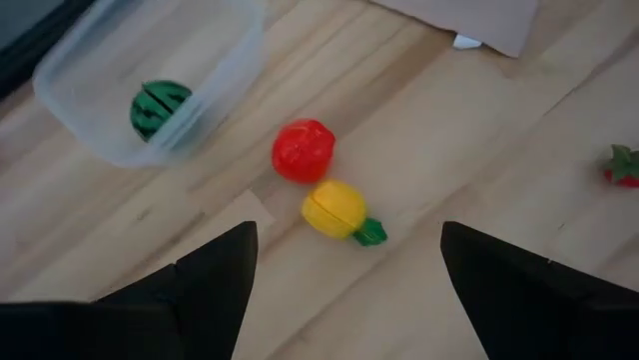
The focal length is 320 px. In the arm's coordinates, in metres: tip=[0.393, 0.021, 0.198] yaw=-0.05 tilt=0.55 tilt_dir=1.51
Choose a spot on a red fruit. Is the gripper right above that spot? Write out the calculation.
Red fruit: pixel (302, 150)
Spot straight below the gripper: (333, 246)
Gap right in the image ≈ -0.027 m
Gap up in the image ≈ 0.077 m
Image right, in the arm's axes = (cos(yaw), sin(yaw)) = (cos(-0.05), sin(-0.05)) = (0.999, -0.050)
Image up, in the arm's axes = (-sin(yaw), cos(yaw)) = (0.050, 0.999)
Move = gap right · image right + gap up · image up = -0.027 · (0.999, -0.050) + 0.077 · (0.050, 0.999) = (-0.023, 0.078) m
New position = tip + move = (0.393, 0.021) + (-0.023, 0.078) = (0.370, 0.099) m
Length of the move = √((-0.023)² + 0.078²) = 0.081 m
Lined up (within 0.02 m)? 0.081 ≥ 0.02, so no
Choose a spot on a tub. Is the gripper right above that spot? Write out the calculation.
Tub: pixel (216, 90)
Spot straight below the gripper: (333, 246)
Gap right in the image ≈ -0.115 m
Gap up in the image ≈ 0.151 m
Image right, in the arm's axes = (cos(yaw), sin(yaw)) = (cos(-0.05), sin(-0.05)) = (0.999, -0.050)
Image up, in the arm's axes = (-sin(yaw), cos(yaw)) = (0.050, 0.999)
Move = gap right · image right + gap up · image up = -0.115 · (0.999, -0.050) + 0.151 · (0.050, 0.999) = (-0.107, 0.157) m
New position = tip + move = (0.393, 0.021) + (-0.107, 0.157) = (0.286, 0.178) m
Length of the move = √((-0.107)² + 0.157²) = 0.190 m
Lined up (within 0.02 m)? 0.190 ≥ 0.02, so no
